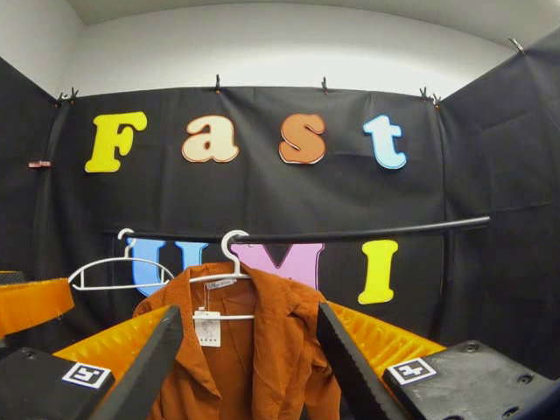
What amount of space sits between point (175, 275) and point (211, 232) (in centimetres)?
23.1

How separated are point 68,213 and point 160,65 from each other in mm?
1213

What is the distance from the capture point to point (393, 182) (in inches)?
44.52

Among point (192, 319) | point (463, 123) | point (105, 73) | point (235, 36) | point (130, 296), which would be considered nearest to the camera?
point (192, 319)

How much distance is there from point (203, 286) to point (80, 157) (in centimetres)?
94.1

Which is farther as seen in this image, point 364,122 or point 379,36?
point 379,36

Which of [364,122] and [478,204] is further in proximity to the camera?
[364,122]

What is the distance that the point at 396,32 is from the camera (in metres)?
1.803

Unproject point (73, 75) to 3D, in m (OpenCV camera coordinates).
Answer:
(-1.443, -1.047, 1.347)

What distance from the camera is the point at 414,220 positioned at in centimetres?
110.0

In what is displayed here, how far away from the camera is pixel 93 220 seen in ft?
3.076

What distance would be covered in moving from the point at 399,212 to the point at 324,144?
0.454 metres

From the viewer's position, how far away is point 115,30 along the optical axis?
1476 millimetres

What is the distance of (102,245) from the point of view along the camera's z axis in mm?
951

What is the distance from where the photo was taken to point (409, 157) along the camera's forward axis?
1166 millimetres

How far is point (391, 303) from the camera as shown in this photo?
1.008 m

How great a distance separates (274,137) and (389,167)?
0.523 metres

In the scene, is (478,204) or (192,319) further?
(478,204)

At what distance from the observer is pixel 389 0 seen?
169.7 centimetres

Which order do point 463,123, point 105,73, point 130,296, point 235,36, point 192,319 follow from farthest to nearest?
point 235,36
point 105,73
point 463,123
point 130,296
point 192,319

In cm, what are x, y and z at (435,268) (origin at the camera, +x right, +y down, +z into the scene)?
(67.8, 30.2, 105.8)

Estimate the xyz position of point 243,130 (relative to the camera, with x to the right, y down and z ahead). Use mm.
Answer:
(-147, -372, 1109)

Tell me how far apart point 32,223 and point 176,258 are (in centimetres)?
67.4
